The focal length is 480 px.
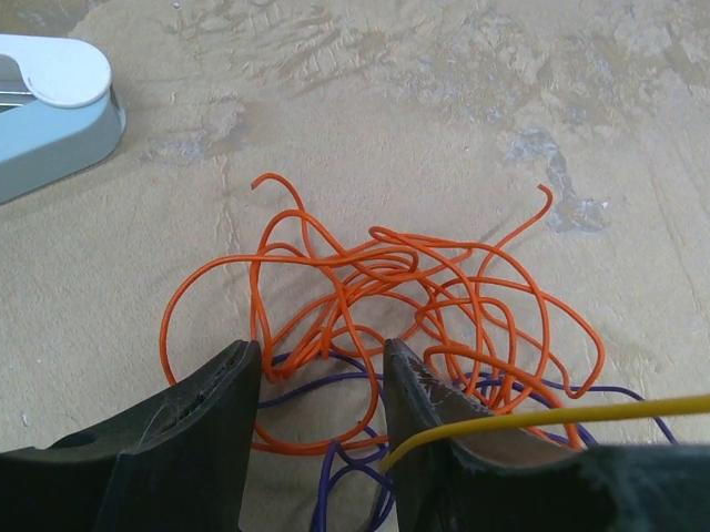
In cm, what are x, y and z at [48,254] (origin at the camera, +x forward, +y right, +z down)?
(15.5, -10.2, -0.4)

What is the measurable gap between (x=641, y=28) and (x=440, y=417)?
29.9cm

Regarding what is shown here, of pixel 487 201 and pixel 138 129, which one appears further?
pixel 487 201

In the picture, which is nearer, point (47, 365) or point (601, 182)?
point (47, 365)

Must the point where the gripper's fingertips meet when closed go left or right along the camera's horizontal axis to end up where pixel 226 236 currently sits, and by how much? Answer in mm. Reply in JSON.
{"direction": "left", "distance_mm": 36}

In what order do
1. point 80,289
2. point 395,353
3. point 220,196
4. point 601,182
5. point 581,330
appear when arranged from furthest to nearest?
point 601,182
point 581,330
point 220,196
point 80,289
point 395,353

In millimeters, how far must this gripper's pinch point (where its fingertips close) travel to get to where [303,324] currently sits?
23

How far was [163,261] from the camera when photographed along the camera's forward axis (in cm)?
16.4

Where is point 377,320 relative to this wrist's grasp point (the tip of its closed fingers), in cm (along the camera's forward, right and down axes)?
(2.9, 1.9, -0.6)

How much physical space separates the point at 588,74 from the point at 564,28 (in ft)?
0.103

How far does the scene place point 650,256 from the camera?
0.223m

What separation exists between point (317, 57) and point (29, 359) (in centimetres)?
16.3

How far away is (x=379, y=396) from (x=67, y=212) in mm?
126

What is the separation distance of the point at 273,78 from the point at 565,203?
14.2 centimetres

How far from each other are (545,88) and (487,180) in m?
0.071

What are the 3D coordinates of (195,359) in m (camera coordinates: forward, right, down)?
(0.156, -0.053, 0.031)

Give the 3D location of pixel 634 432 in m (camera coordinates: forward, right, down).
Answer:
(0.190, 0.111, 0.066)

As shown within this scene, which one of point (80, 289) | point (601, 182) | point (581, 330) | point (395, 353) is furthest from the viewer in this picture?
point (601, 182)

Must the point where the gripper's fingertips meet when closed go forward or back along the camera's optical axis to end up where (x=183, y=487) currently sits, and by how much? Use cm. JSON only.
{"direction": "back", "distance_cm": 7.4}

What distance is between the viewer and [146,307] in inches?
6.19

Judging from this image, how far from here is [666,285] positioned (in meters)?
0.219

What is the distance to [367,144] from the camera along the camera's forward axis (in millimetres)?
203

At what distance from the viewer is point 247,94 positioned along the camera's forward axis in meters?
0.196

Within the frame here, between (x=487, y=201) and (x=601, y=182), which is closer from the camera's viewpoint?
(x=487, y=201)

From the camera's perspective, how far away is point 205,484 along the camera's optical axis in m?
0.086

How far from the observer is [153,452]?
0.209 ft

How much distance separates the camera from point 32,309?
5.83 inches
